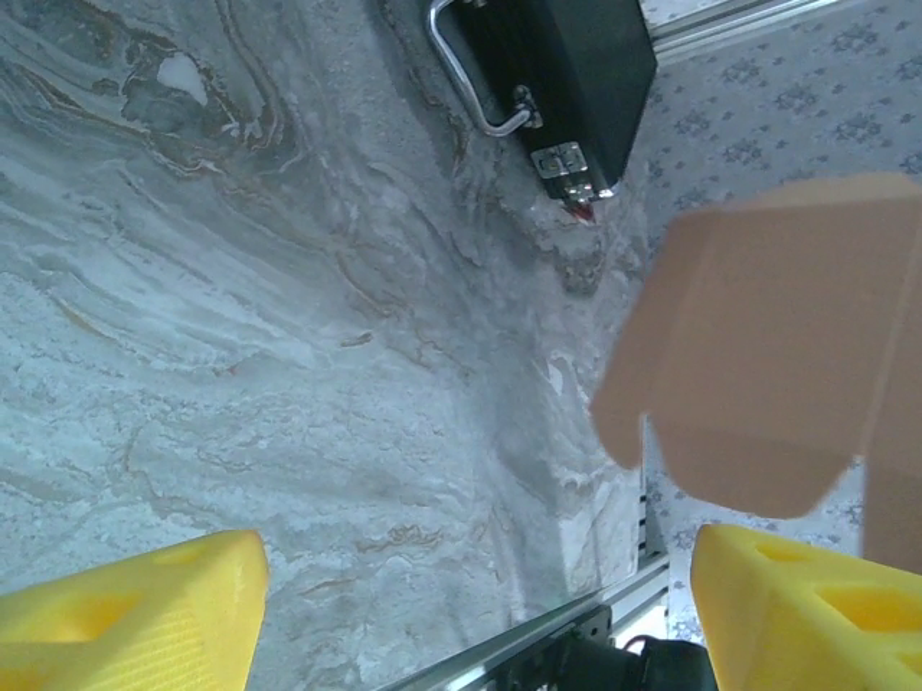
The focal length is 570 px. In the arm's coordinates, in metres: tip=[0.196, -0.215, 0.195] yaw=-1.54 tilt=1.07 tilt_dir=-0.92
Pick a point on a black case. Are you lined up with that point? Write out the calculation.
Black case: pixel (581, 56)
Where the gripper would land if it went straight down: (49, 473)
Offset right in the image ≈ 0.289 m
Offset up in the image ≈ 0.274 m
Image right, in the arm's axes = (cos(yaw), sin(yaw)) = (cos(-1.54), sin(-1.54)) = (0.031, -1.000)
Image up, in the arm's axes = (-sin(yaw), cos(yaw)) = (1.000, 0.031)
Move = offset right × image right + offset up × image up = 0.289 × (0.031, -1.000) + 0.274 × (1.000, 0.031) = (0.283, -0.281) m
New position = tip + move = (0.196, -0.215) + (0.283, -0.281) = (0.479, -0.496) m
Distance to move = √(0.283² + (-0.281)²) = 0.399 m
Lined up (within 0.02 m)? 0.399 ≥ 0.02, so no
